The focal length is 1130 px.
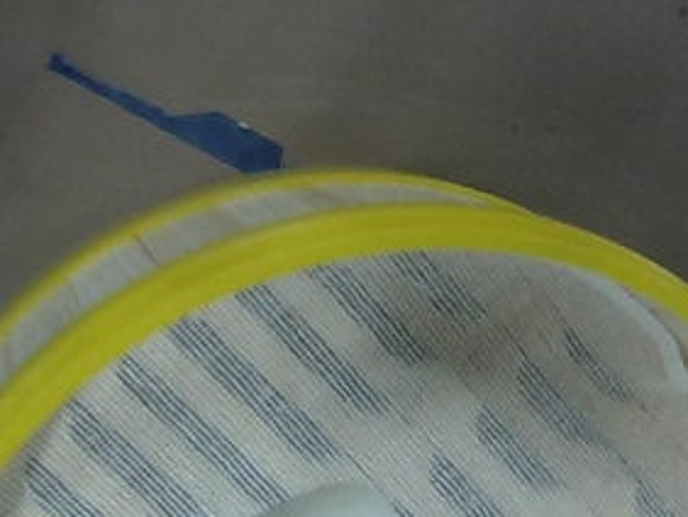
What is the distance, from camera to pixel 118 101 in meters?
0.258

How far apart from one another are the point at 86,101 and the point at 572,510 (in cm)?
15.1

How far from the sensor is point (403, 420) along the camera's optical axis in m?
0.264

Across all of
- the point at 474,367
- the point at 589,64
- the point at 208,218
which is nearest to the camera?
the point at 208,218

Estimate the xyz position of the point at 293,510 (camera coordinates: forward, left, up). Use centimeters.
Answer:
(17.8, 0.8, -4.0)

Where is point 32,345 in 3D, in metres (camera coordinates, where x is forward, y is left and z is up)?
(0.221, 0.062, -0.017)

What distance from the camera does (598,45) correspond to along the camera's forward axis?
29.4cm

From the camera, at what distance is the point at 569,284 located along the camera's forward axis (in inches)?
10.31

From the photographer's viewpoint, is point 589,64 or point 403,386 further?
point 589,64

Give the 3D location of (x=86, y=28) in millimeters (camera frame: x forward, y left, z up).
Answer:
(252, 58, 53)

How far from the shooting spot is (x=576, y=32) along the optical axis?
0.955 ft

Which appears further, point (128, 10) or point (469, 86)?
point (469, 86)

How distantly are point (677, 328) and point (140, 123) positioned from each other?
129 mm

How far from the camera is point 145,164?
0.861ft

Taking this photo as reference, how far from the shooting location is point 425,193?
0.265 metres

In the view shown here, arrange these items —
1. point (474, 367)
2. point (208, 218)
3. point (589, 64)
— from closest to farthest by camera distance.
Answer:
1. point (208, 218)
2. point (474, 367)
3. point (589, 64)

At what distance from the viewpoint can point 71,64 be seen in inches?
9.94

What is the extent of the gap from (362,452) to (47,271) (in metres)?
0.084

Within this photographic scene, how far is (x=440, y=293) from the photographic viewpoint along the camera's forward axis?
0.258 metres

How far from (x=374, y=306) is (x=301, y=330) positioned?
1.8 centimetres

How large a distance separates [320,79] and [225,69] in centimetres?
2.3

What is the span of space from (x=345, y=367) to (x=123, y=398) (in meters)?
0.051
